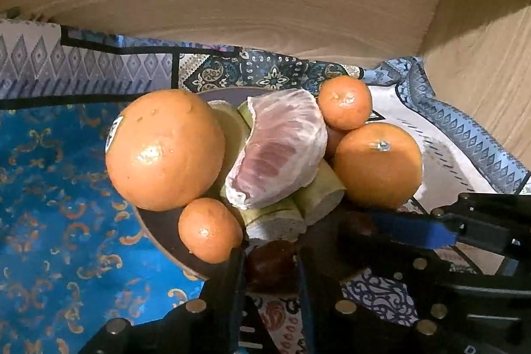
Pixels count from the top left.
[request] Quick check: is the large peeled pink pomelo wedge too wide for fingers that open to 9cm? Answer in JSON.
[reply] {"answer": false}
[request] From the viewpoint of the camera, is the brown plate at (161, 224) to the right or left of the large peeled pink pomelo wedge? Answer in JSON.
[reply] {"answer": "left"}
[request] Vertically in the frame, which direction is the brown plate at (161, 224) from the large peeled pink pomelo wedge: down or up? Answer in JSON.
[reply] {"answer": "down"}
